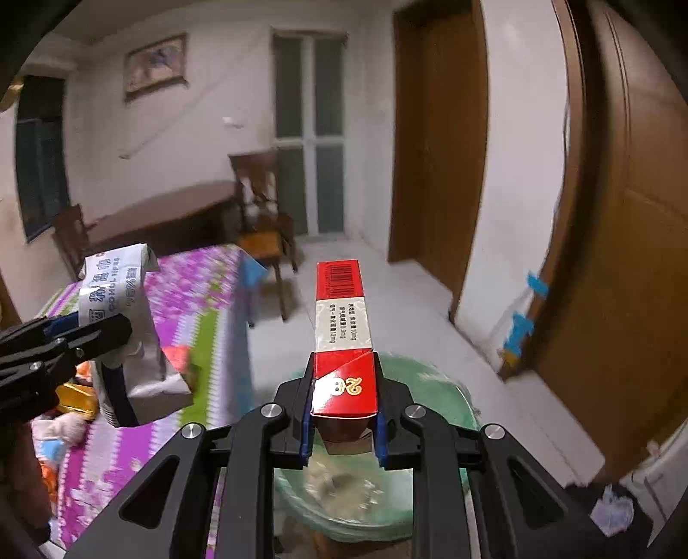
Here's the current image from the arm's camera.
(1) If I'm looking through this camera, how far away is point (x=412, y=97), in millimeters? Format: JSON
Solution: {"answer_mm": 1487}
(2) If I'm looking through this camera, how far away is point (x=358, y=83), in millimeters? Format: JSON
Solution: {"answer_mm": 1831}
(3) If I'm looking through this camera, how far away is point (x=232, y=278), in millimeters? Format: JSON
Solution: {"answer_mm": 538}
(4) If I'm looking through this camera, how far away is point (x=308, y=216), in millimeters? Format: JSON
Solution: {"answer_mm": 2463}
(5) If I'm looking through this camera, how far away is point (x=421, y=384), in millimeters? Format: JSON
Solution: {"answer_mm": 344}
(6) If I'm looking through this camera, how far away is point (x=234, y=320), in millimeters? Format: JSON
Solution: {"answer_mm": 462}
